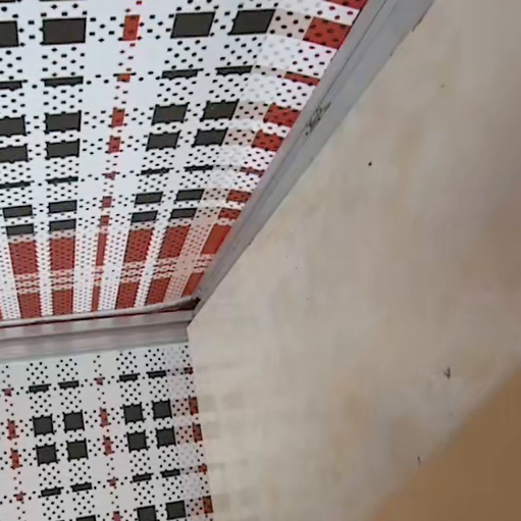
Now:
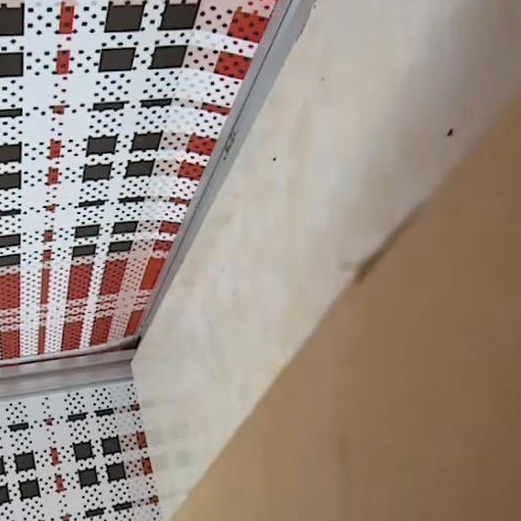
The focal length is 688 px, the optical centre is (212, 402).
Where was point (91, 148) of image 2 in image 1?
[157, 116]
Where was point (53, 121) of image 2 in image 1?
[117, 89]
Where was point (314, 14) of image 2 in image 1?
[440, 2]
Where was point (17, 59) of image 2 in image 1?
[79, 25]
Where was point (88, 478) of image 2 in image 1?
[137, 442]
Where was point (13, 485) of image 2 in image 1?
[61, 445]
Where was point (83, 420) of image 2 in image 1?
[134, 381]
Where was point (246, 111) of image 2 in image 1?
[339, 85]
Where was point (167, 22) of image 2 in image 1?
out of view
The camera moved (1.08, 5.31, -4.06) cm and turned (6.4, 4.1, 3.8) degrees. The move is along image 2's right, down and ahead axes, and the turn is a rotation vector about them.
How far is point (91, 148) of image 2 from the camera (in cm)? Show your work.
Match in image 1: (157, 116)
Lens distortion: small, but non-square pixels can throw off triangulation
Estimated depth ≈ 49.3 cm
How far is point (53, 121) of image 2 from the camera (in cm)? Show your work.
Match in image 1: (117, 89)
Lens distortion: small, but non-square pixels can throw off triangulation
Estimated depth ≈ 45.4 cm
